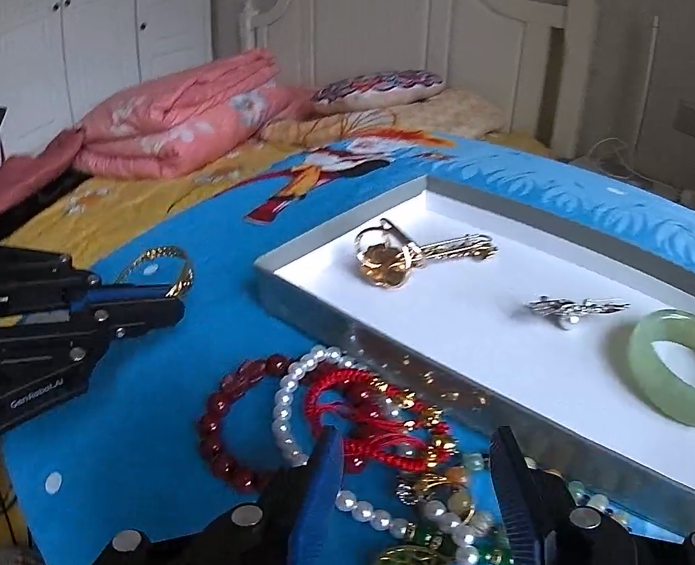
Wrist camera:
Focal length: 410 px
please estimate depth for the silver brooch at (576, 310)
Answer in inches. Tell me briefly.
Around 8.2 inches.
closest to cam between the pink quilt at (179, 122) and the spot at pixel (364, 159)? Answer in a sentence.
It looks like the spot at pixel (364, 159) is nearer.
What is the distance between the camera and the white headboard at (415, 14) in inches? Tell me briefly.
Somewhere near 45.0 inches.
